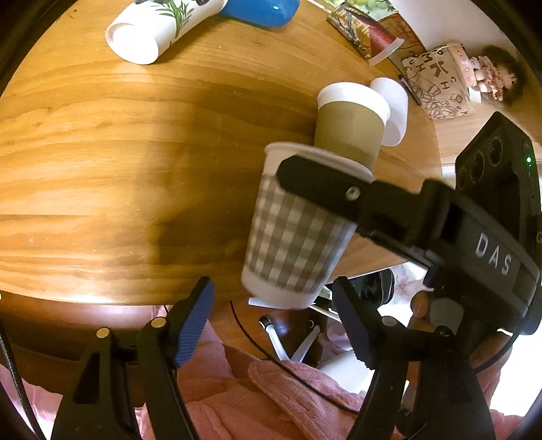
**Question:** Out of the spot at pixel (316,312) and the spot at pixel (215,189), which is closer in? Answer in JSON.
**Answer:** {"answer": "spot at pixel (215,189)"}

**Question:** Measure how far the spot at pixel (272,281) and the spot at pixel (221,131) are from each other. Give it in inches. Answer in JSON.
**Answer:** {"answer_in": 4.4}

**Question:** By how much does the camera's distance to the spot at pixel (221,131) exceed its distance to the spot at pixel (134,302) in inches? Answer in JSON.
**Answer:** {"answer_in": 1.1}

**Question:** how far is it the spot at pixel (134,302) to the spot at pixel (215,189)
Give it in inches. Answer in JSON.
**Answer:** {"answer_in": 3.9}

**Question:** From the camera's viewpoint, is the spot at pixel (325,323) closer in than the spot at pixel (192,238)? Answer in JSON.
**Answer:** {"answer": false}

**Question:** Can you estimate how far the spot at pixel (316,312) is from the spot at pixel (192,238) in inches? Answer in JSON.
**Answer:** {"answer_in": 47.4}

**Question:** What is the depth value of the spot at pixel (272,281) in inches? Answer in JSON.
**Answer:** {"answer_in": 4.4}

